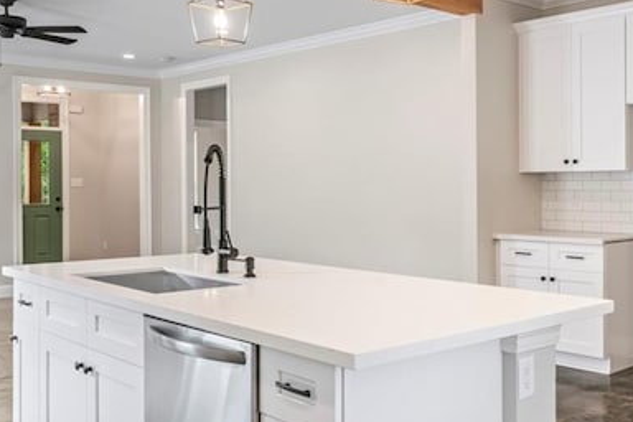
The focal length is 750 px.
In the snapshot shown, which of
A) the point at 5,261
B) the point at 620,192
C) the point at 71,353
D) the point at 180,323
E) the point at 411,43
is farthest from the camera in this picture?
the point at 5,261

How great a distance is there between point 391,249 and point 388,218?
269 millimetres

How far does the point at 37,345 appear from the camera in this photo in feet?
10.3

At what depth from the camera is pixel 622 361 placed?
482 cm

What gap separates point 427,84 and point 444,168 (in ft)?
2.29

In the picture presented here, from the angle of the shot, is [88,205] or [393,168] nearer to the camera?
[393,168]

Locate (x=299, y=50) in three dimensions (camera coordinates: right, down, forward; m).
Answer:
(-0.16, -1.55, 7.24)

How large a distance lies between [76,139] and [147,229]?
206 centimetres

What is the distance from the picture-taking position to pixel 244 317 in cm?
210

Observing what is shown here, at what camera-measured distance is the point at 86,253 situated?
34.8 ft

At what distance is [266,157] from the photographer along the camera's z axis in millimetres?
7676

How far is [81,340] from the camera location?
2808 millimetres

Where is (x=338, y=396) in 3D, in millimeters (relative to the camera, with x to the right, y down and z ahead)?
(51, 419, 1718)

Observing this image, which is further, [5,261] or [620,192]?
[5,261]

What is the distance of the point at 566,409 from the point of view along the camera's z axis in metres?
4.04

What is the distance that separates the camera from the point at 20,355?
329 cm

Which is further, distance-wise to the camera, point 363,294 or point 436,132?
point 436,132

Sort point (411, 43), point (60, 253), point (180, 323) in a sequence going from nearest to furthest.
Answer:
point (180, 323) → point (411, 43) → point (60, 253)

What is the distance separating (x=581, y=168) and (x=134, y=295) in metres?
3.53

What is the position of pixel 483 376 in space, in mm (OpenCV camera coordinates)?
(449, 444, 2012)

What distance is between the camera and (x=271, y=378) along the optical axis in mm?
1948

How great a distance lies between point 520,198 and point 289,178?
105 inches

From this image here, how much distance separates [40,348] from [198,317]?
125 cm
